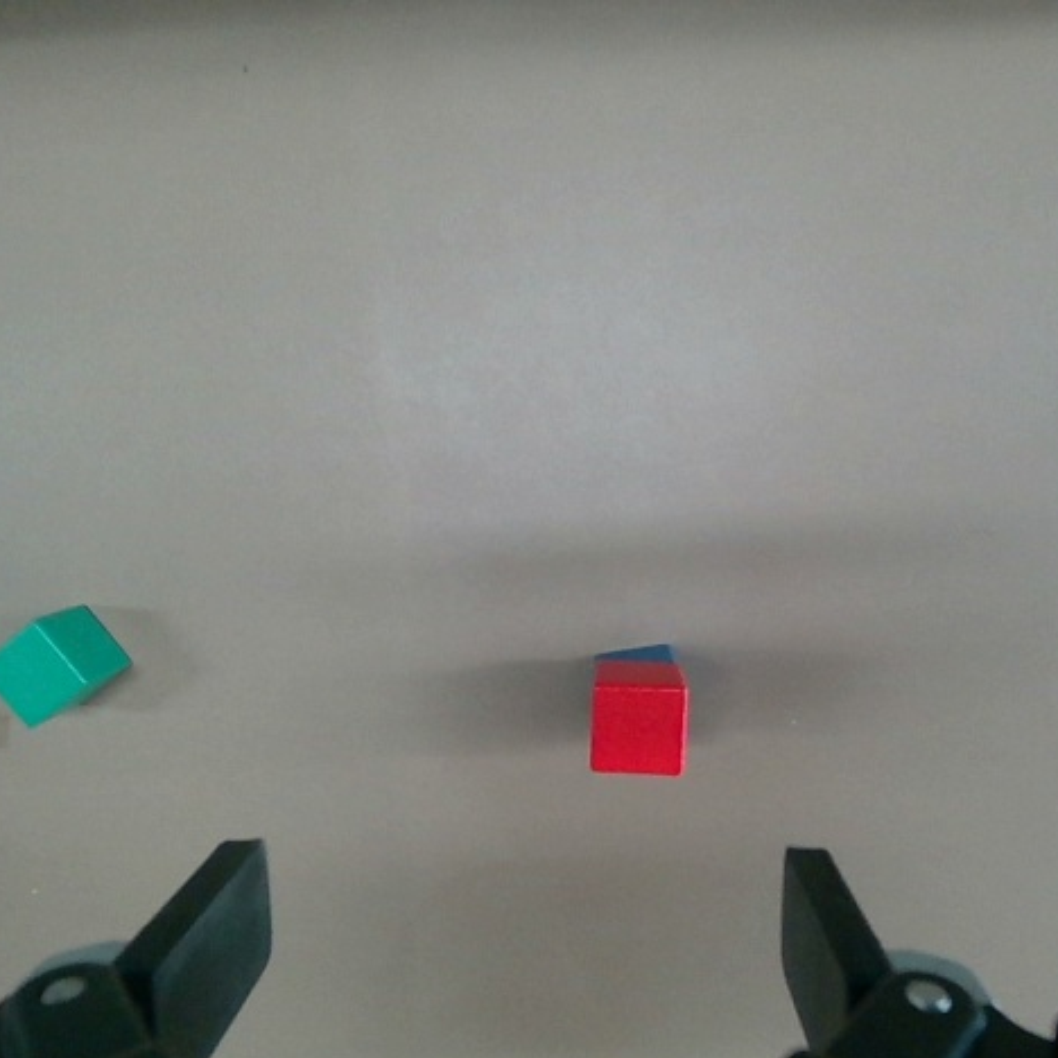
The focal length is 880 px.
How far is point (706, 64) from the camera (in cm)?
50.9
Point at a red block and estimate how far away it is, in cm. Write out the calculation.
Position in the image: (638, 706)
Edge pixels: (592, 716), (687, 720)
Size in the image = √((687 - 592)² + (720 - 716)²) = 95 px
Real size ≈ 5.0 cm
Depth = focal length · real size / size in the image = 880 · 5.0 / 95 = 46.3 cm
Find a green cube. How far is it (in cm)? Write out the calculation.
Position in the image: (66, 656)
Edge pixels: (27, 629), (81, 699)
Size in the image = √((81 - 27)² + (699 - 629)²) = 88 px
Real size ≈ 5.1 cm
Depth = focal length · real size / size in the image = 880 · 5.1 / 88 = 51.0 cm
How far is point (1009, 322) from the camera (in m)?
0.524
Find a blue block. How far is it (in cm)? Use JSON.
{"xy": [658, 654], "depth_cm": 53.3}
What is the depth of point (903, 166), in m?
0.514
